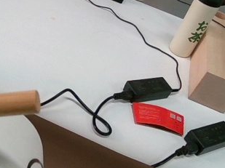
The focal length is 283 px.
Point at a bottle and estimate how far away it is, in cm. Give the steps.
Location: (196, 22)
Edges: (186, 13), (207, 25)
Apparent size = √((207 - 186)² + (25 - 13)²) = 24 px
Actual size ≈ 6.4 cm
Distance = focal length · actual size / apparent size = 283 · 6.4 / 24 = 75.5 cm
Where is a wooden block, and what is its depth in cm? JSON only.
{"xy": [215, 68], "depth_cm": 65.6}
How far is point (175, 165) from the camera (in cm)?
53.5
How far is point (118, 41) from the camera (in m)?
0.818
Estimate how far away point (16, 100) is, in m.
0.112
